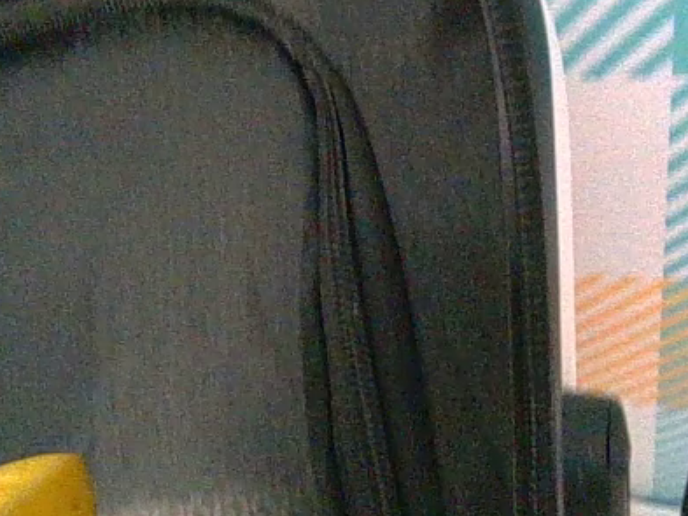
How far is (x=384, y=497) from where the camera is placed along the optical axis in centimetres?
13.9

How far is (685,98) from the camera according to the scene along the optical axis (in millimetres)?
184

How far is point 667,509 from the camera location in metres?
0.345

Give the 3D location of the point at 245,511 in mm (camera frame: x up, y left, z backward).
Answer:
(-58, 22, -162)

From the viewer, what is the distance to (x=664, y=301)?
24.9cm

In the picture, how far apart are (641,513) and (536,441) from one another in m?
0.291

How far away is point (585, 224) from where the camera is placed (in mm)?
232

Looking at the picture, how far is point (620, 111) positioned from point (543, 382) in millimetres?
121

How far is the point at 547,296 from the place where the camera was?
10.0 centimetres

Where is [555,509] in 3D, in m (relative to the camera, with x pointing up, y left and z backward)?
(-0.039, -0.033, -0.107)

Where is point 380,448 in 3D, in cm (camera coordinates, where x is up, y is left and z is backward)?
(-3.8, -0.7, -13.8)

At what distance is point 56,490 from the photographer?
0.088m

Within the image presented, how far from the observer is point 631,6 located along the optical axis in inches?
6.68

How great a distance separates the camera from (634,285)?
9.74 inches
